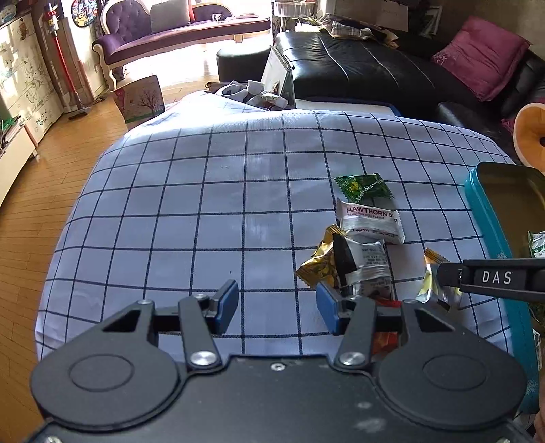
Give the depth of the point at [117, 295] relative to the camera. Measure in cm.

Around 18.3 cm.

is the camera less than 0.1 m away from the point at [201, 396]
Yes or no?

Yes.

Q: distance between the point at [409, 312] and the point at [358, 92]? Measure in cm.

Roughly 110.0 cm in a straight line.

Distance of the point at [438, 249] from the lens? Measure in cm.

Its depth is about 21.4 cm.

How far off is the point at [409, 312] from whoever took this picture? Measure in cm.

The camera is 8.2 cm from the point at [409, 312].

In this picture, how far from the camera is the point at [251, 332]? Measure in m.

Maybe 0.176 m.

